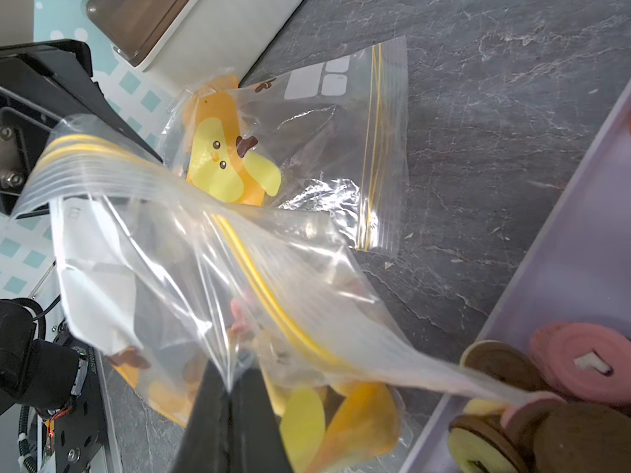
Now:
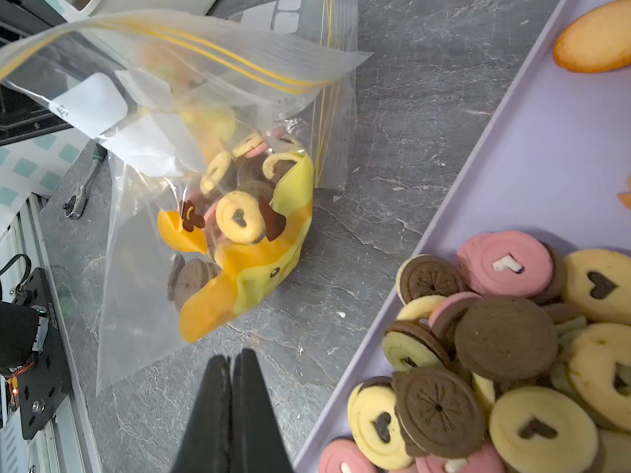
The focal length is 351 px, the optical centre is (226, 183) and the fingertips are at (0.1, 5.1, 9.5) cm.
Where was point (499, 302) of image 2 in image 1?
[587, 411]
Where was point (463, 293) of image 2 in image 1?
[540, 392]
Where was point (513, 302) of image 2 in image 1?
[604, 415]
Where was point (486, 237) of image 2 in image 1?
[564, 326]
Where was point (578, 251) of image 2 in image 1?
out of view
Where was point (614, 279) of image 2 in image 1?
out of view
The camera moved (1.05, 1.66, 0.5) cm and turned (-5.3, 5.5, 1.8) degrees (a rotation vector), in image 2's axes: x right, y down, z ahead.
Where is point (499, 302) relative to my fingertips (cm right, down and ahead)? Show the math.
In image 1: (587, 411)
Lens distortion: small, but non-square pixels can throw off triangulation
Estimated depth: about 14.4 cm
Right of the camera: about 11.2 cm
Down from the camera: about 4.6 cm
Offset = (right, down, depth) - fingertips = (11.2, 4.6, 14.4) - (0.1, 5.1, 9.5) = (11.1, -0.5, 4.9) cm
Between the fingers? no
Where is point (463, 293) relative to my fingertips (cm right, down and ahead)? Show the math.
In image 1: (540, 392)
Lens distortion: small, but non-square pixels can throw off triangulation
Estimated depth: about 16.3 cm
Right of the camera: about 11.0 cm
Down from the camera: about 4.8 cm
Offset = (right, down, depth) - fingertips = (11.0, 4.8, 16.3) - (0.1, 5.1, 9.5) = (10.9, -0.3, 6.8) cm
Between the fingers? no
